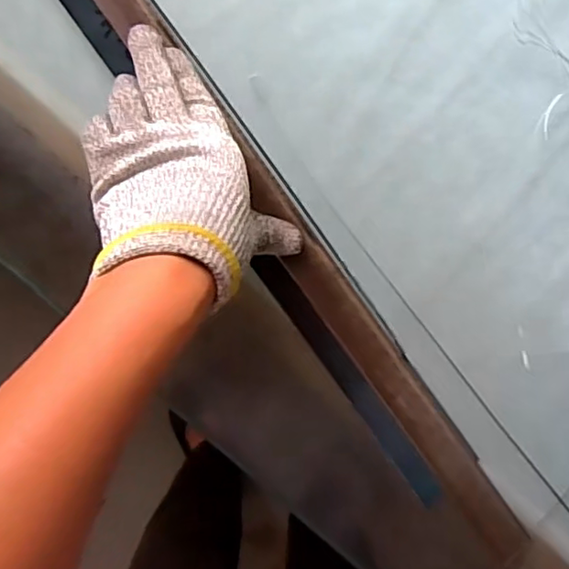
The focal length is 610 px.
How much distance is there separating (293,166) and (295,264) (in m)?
0.063

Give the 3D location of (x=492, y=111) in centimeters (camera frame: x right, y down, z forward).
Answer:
(14.1, -11.8, 39.2)

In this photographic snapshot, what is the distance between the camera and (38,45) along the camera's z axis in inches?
14.79

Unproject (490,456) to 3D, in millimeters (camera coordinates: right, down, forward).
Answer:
(139, 112, 415)

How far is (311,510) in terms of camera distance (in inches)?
43.49

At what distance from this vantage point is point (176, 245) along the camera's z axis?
276 mm

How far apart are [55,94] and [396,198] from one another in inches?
8.95

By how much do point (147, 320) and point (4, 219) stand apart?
0.566 feet

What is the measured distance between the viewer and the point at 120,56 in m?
0.375

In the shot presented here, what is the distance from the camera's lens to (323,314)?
1.294ft

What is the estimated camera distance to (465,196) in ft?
1.316

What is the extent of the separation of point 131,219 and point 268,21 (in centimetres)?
17.2

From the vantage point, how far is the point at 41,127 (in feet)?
1.255

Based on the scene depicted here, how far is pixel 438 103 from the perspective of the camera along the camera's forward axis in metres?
0.393

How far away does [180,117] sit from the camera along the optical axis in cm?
33.5

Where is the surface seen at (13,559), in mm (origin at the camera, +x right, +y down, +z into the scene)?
(-86, 86, 212)
